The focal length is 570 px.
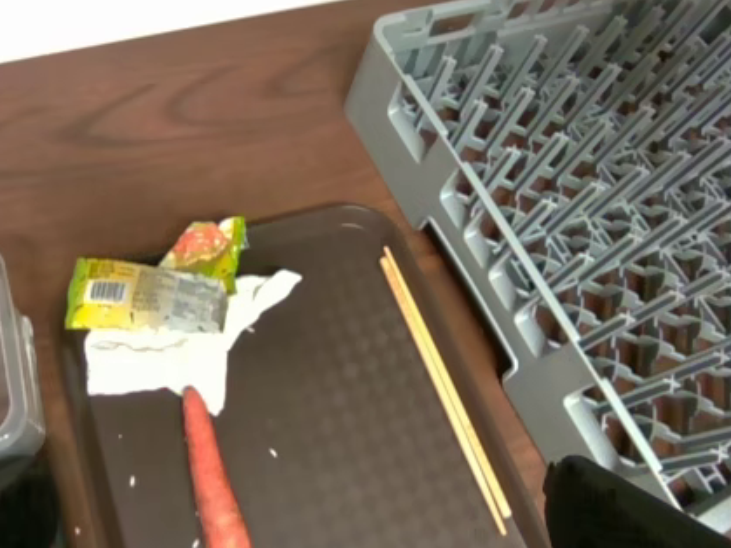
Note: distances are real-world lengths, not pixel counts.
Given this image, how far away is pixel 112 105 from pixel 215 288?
22.8 cm

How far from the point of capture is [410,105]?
1.652 ft

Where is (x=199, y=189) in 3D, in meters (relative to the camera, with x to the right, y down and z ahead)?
(-0.151, -0.077, 0.502)

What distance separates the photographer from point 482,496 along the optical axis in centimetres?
43.9

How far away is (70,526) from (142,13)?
468mm

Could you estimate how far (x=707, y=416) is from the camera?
1.662 feet

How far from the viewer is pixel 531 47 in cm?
58.9

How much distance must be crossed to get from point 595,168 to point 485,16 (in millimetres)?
188

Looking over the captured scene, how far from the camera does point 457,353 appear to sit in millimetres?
485

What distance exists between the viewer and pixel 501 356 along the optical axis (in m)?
0.500

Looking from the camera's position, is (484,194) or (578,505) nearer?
(578,505)

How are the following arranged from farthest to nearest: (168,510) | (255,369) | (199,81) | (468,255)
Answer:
1. (199,81)
2. (468,255)
3. (255,369)
4. (168,510)

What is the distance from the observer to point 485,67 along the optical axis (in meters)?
0.571

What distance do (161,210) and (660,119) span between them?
509mm

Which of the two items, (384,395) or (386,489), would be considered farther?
(384,395)

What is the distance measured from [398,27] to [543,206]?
0.679 ft

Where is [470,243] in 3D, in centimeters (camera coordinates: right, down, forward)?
(8.3, -2.4, 47.3)

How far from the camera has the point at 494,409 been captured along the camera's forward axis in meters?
0.477

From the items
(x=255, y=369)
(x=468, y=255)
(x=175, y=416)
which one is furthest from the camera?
(x=468, y=255)

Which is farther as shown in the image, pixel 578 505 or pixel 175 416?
pixel 175 416

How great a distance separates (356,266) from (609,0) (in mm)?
427

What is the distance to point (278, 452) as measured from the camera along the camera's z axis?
41.3 centimetres

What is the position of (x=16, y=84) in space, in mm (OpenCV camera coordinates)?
(-329, -179, 503)
